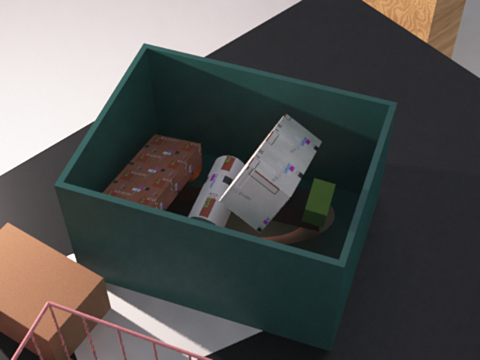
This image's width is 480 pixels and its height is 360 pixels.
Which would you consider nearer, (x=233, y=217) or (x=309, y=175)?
(x=233, y=217)

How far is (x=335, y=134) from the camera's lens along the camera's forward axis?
127.8 centimetres

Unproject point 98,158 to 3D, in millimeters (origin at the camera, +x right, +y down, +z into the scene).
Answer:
(-206, -31, 1205)

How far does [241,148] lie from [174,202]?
0.477 feet

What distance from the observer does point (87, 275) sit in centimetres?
117.6

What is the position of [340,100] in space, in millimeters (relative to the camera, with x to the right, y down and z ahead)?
(148, -117, 1220)

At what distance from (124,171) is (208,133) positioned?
194 mm

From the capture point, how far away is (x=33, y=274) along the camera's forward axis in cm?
117.7

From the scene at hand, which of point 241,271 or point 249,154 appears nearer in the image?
point 241,271

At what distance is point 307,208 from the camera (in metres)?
1.150

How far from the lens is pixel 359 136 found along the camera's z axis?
4.142ft

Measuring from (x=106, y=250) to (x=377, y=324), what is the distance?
0.411 m

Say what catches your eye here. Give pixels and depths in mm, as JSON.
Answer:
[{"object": "block", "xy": [319, 202], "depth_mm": 1158}]

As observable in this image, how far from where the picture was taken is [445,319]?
1221 millimetres

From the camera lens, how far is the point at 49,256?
3.928 ft

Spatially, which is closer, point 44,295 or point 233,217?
point 44,295

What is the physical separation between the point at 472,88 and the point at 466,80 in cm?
2.1

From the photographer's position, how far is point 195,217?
116.3 cm
